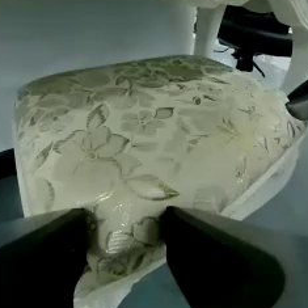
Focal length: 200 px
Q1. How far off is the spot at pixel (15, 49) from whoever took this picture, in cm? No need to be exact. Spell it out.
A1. Thirty-seven centimetres.

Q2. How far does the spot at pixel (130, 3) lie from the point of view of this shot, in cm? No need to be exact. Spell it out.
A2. Forty-seven centimetres.

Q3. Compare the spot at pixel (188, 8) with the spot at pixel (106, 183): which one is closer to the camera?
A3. The spot at pixel (106, 183).

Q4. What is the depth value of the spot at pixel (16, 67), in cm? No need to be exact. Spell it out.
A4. Forty centimetres.

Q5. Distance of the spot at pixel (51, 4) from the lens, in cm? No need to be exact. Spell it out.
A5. Thirty-six centimetres.

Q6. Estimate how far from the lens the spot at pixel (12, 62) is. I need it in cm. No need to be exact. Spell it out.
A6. Thirty-nine centimetres.

